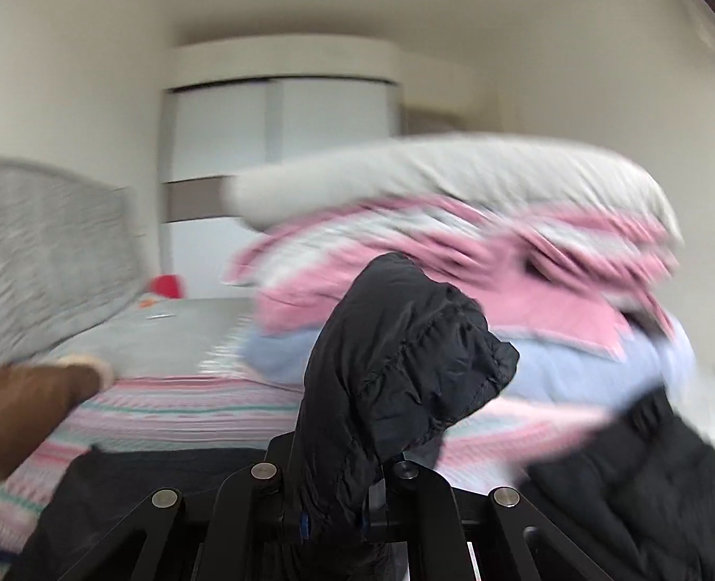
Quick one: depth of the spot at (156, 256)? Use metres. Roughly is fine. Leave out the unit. 2.02
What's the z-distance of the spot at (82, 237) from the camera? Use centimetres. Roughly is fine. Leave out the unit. 99
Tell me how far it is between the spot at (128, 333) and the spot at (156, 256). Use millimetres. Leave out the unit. 1282
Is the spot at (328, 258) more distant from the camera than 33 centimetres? Yes.
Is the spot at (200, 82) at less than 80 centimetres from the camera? No.
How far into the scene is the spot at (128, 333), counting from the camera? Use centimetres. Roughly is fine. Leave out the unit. 96
